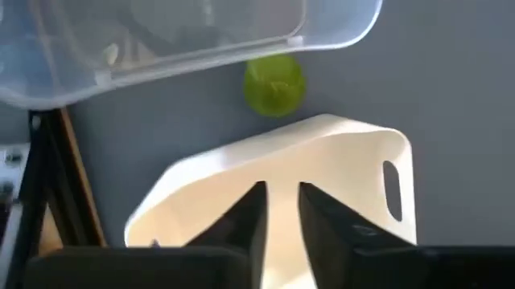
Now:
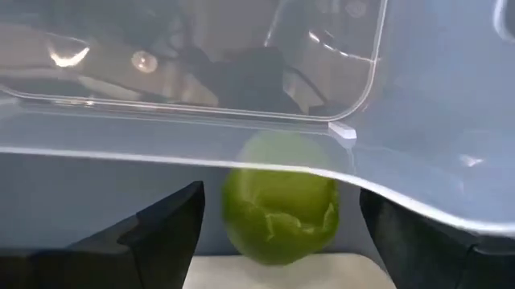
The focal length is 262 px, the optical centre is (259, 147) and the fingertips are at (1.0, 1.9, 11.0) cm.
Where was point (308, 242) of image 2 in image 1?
[295, 94]
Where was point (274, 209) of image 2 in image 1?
[274, 80]
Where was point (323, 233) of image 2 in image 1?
[299, 86]
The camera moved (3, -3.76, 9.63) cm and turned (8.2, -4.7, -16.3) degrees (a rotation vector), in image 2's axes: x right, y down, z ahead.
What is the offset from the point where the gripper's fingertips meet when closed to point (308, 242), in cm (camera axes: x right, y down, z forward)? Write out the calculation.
Match in image 1: (295, 94)
Lens distortion: small
Corrected for the turn = (295, 94) rotated by (-8.2, 4.7, 16.3) degrees = (324, 146)
Parallax in y = 146 - 242 = -96 px
Pixels from centre = 146 - 147 = -1 px
Depth = (focal length · move down - pixels from centre · move ahead) / parallax = (262 · (-3.76) - (-1) · 9.63) / (-96) = (-985.12 - (-9.63)) / (-96) = -975.49 / (-96) = 10.2 cm
Right of the camera = (x - centre x) · depth / focal length = (308 - 259) · 10.2 / 262 = 1.9 cm
Down from the camera = (y - centre y) · depth / focal length = (242 - 147) · 10.2 / 262 = 3.7 cm
Offset = (right, down, depth) - fingertips = (1.9, 3.7, 10.2) - (1.0, 1.9, 11.0) = (0.9, 1.8, -0.8) cm
If I closed now, would that point be between the fingertips? maybe
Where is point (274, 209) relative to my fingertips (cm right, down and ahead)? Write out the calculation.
Match in image 1: (274, 80)
Lens distortion: small
Corrected for the turn = (274, 80) rotated by (-8.2, 4.7, 16.3) degrees = (308, 128)
Parallax in y = 128 - 209 = -81 px
Pixels from centre = 128 - 147 = -19 px
Depth = (focal length · move down - pixels from centre · move ahead) / parallax = (262 · (-3.76) - (-19) · 9.63) / (-81) = (-985.12 - (-182.97)) / (-81) = -802.15 / (-81) = 9.9 cm
Right of the camera = (x - centre x) · depth / focal length = (274 - 259) · 9.9 / 262 = 0.6 cm
Down from the camera = (y - centre y) · depth / focal length = (209 - 147) · 9.9 / 262 = 2.3 cm
Offset = (right, down, depth) - fingertips = (0.6, 2.3, 9.9) - (1.0, 1.9, 11.0) = (-0.4, 0.4, -1.1) cm
If I closed now, would that point be between the fingertips? yes
